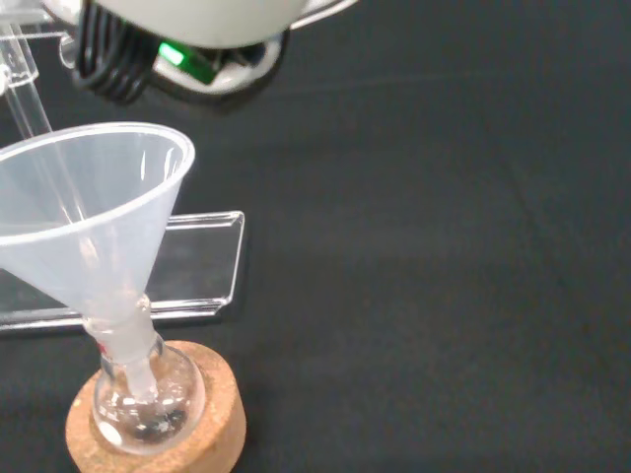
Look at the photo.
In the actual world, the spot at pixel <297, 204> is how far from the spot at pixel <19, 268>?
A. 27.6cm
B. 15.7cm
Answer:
A
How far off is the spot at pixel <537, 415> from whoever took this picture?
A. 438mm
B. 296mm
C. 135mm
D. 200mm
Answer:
B
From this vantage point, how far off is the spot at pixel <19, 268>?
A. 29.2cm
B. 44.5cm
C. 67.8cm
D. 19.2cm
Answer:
D
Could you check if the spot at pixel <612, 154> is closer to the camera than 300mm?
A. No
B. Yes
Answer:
A
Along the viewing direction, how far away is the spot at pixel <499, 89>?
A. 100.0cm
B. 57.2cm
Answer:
B
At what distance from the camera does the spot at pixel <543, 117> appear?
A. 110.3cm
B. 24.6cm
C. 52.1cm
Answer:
C
